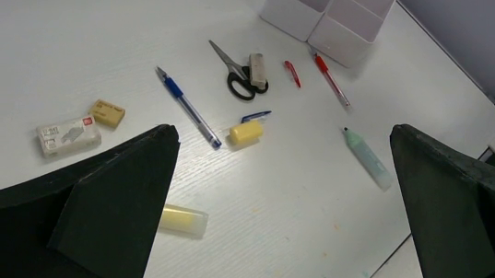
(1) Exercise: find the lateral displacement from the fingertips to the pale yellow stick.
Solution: left: 0.112 m
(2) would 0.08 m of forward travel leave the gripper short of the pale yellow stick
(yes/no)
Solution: no
